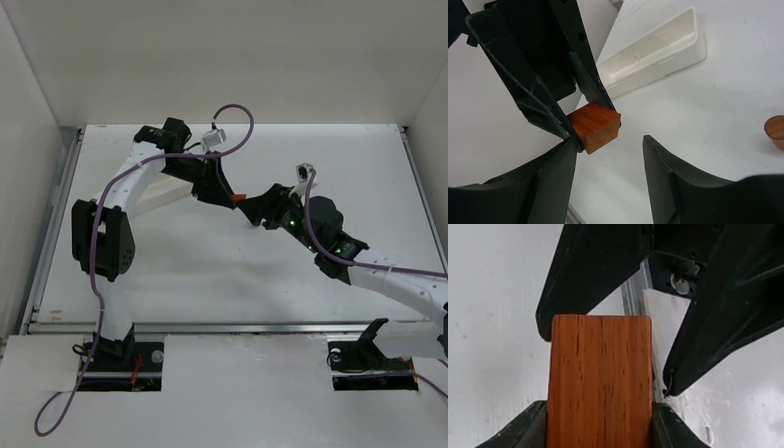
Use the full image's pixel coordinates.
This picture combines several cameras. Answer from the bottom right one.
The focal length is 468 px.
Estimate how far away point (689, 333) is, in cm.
13.7
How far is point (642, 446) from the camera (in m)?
0.126
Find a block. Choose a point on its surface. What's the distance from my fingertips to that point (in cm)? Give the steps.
Where the fingertips would meet: at (598, 412), depth ≈ 14.9 cm
Block: at (598, 391), depth ≈ 13.1 cm
Forward = object depth - fingertip depth = 13.1 - 14.9 = -1.8 cm
Right of the fingertips ≈ 0.1 cm
Down from the fingertips ≈ -0.8 cm
Straight-line distance = √(forward² + right² + down²) = √((-1.8)² + 0.1² + (-0.8)²) = 2.0 cm
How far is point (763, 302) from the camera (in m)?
0.167
